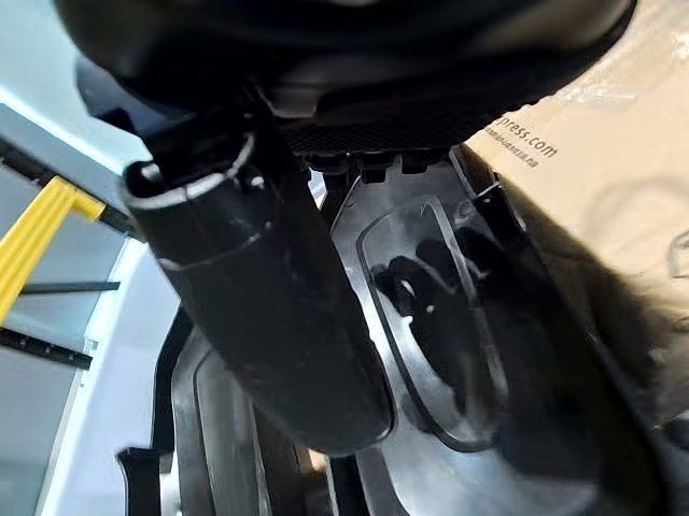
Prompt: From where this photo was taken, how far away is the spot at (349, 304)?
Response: It's 7.3 centimetres away.

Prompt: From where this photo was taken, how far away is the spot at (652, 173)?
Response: It's 13.4 centimetres away.

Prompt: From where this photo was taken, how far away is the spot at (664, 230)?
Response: It's 11.9 centimetres away.

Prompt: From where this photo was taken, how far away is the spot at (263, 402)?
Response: It's 7.7 centimetres away.

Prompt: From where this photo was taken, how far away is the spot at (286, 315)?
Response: It's 6.4 centimetres away.

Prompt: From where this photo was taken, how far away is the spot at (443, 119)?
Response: It's 6.3 centimetres away.

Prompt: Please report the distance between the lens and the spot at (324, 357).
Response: The spot at (324, 357) sits about 7.1 centimetres away.

